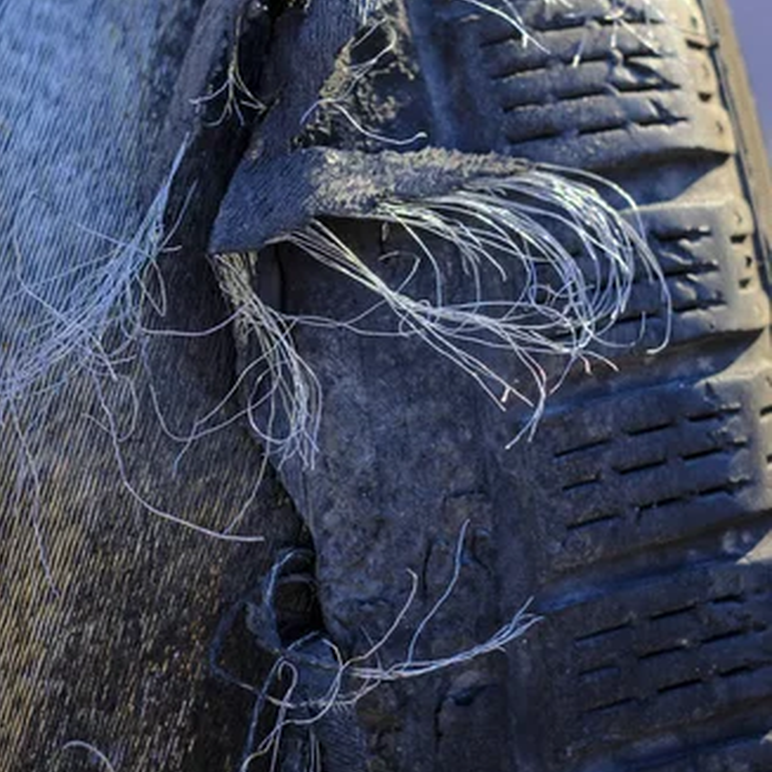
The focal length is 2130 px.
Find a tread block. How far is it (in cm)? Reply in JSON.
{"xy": [581, 81], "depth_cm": 29.1}
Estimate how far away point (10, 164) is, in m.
0.29
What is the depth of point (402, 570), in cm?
27.6
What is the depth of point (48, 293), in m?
0.28
